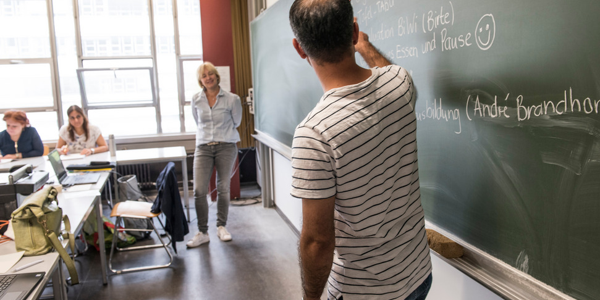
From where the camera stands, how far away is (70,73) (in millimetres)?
5649

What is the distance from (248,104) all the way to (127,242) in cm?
226

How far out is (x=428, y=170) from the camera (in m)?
1.59

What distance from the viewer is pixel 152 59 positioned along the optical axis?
228 inches

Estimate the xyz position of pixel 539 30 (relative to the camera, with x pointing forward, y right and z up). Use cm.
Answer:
(101, 60, 30)

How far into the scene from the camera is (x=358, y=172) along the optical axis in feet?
3.24

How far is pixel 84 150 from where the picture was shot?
4299 millimetres

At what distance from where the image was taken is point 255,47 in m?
4.48

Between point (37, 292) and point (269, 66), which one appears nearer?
point (37, 292)

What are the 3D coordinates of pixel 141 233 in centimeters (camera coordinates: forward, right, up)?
(401, -156, -82)

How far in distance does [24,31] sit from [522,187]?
248 inches

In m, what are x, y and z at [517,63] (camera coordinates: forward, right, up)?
(1.08, 0.59, 0.23)

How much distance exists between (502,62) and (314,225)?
0.70m

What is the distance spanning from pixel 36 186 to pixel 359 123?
6.60 ft

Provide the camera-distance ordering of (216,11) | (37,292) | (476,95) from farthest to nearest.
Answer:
(216,11) > (37,292) > (476,95)

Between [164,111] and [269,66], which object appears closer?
[269,66]

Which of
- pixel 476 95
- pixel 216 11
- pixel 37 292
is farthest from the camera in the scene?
pixel 216 11

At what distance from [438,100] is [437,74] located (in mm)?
97

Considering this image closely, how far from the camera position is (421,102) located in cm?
158

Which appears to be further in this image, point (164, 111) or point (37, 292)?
point (164, 111)

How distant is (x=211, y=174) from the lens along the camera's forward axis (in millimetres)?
3810

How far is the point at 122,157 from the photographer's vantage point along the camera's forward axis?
4.26 metres

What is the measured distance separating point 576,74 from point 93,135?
464 centimetres
